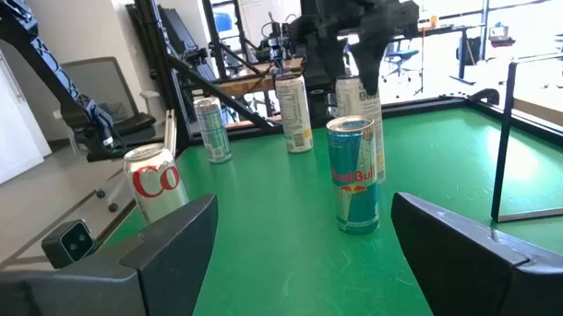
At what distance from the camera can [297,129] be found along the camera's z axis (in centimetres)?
61.7

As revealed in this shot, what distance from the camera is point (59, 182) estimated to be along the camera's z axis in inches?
104.93

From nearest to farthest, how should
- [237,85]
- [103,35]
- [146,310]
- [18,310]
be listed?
[18,310], [146,310], [237,85], [103,35]

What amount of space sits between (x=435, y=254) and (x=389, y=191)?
1.277 feet

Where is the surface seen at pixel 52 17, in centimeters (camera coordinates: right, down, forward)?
(-246.5, -150.8, 321.5)

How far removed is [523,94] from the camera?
28.7 centimetres

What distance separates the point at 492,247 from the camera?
2.54 inches

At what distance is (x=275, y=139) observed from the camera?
2.487 feet

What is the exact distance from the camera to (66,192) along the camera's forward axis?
7.959 feet

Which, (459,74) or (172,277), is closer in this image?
(172,277)

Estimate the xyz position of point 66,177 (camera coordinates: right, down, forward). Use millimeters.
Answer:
(-1996, 181, 2782)

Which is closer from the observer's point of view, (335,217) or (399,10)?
(399,10)

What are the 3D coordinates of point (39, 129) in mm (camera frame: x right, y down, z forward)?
(-2894, -342, 3571)

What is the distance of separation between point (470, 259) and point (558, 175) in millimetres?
498

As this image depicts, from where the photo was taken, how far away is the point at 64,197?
7.627ft

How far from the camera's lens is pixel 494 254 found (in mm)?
62

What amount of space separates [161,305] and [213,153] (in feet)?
2.00

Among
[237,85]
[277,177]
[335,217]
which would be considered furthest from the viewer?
[237,85]

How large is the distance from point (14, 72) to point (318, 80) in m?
4.31

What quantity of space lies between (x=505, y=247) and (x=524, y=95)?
0.30m

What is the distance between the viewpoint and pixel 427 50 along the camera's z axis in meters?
3.41

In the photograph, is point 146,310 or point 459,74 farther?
point 459,74

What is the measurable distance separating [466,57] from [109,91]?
371.2 cm
